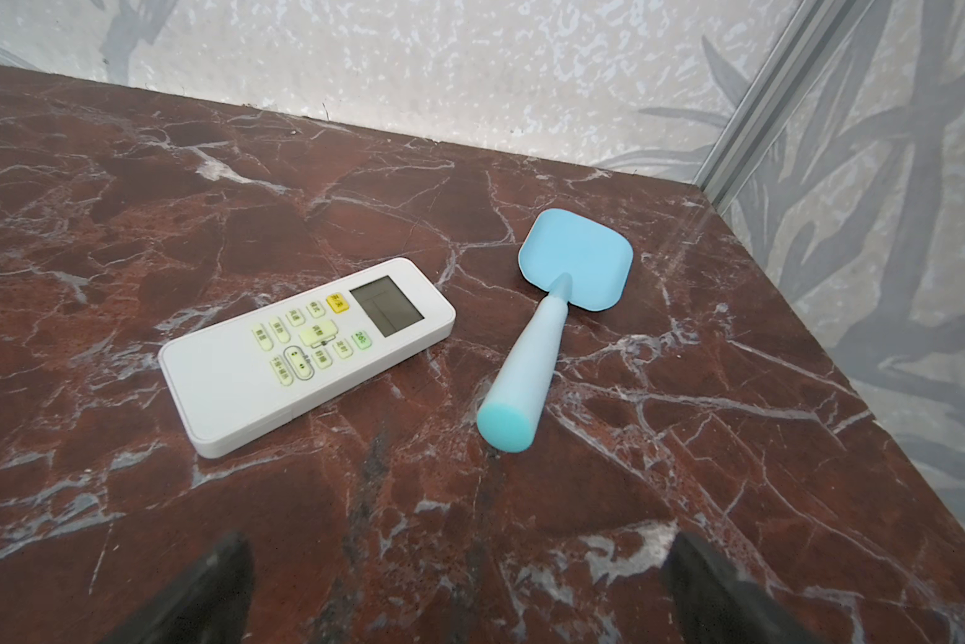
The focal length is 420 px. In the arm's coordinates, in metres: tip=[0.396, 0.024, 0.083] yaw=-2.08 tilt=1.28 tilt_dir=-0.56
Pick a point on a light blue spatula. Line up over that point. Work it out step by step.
Light blue spatula: pixel (575, 255)
Spot straight below the gripper: (414, 632)
Gap right in the image: about 0.097 m
Gap up in the image: about 0.197 m
Image right, in the arm's axes = (cos(yaw), sin(yaw)) = (cos(-2.08), sin(-2.08)) = (-0.487, -0.873)
Image up, in the arm's axes = (-sin(yaw), cos(yaw)) = (0.873, -0.487)
Move = gap right * image right + gap up * image up = 0.097 * (-0.487, -0.873) + 0.197 * (0.873, -0.487) = (0.125, -0.181) m
Target = tip + move = (0.396, 0.024) + (0.125, -0.181) = (0.521, -0.157) m
Distance to move = sqrt(0.125^2 + (-0.181)^2) = 0.220 m
Lined up to begin with (within 0.02 m)? 0.220 >= 0.02, so no
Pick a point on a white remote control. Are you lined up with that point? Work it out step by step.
White remote control: pixel (269, 364)
Spot straight below the gripper: (414, 632)
Gap right in the image: about -0.072 m
Gap up in the image: about 0.087 m
Image right, in the arm's axes = (cos(yaw), sin(yaw)) = (cos(-2.08), sin(-2.08)) = (-0.487, -0.873)
Image up, in the arm's axes = (-sin(yaw), cos(yaw)) = (0.873, -0.487)
Move = gap right * image right + gap up * image up = -0.072 * (-0.487, -0.873) + 0.087 * (0.873, -0.487) = (0.111, 0.020) m
Target = tip + move = (0.396, 0.024) + (0.111, 0.020) = (0.507, 0.044) m
Distance to move = sqrt(0.111^2 + 0.020^2) = 0.113 m
Lined up (within 0.02 m)? 0.113 >= 0.02, so no
